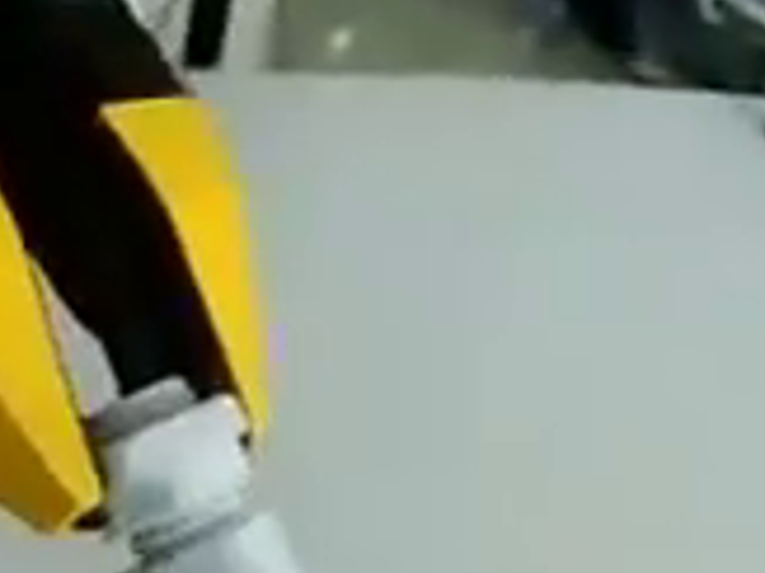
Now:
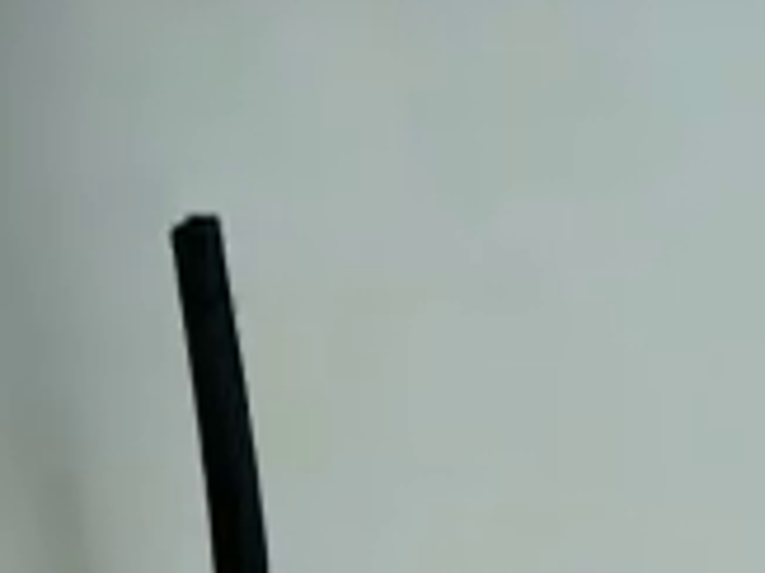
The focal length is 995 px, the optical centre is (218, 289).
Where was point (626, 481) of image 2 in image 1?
[306, 318]
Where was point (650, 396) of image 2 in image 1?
[312, 291]
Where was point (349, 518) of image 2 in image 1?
hidden
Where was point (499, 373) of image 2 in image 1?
hidden
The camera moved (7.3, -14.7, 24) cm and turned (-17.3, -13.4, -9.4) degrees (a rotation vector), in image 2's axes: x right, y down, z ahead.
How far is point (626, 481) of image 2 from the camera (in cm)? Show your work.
Match in image 1: (306, 318)
Lens distortion: too large to triangulate
Depth by eye ≈ 19.0 cm
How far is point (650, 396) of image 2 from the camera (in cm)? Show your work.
Match in image 1: (312, 291)
Lens distortion: too large to triangulate
Depth by eye ≈ 20.2 cm
